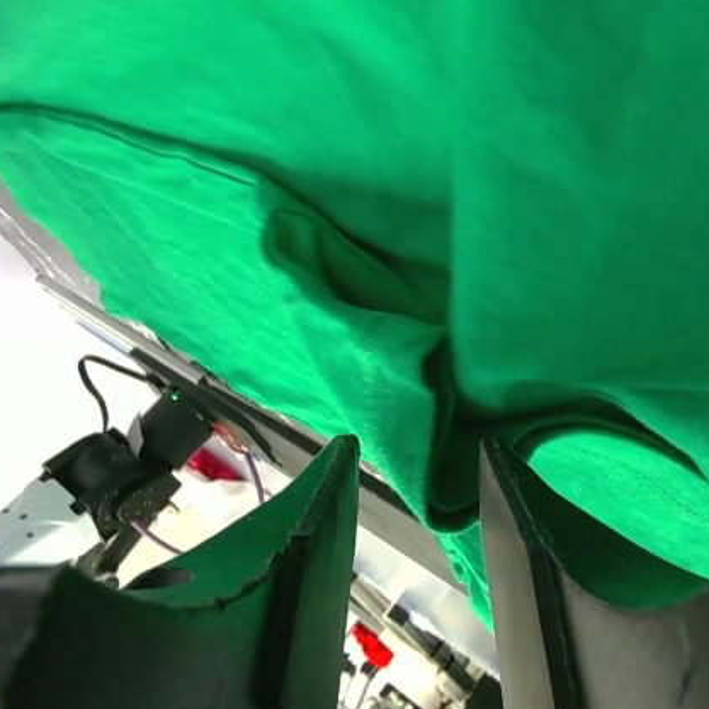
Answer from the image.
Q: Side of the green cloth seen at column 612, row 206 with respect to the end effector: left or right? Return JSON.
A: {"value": "right"}
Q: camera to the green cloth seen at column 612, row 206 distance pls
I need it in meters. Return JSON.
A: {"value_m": 0.101}
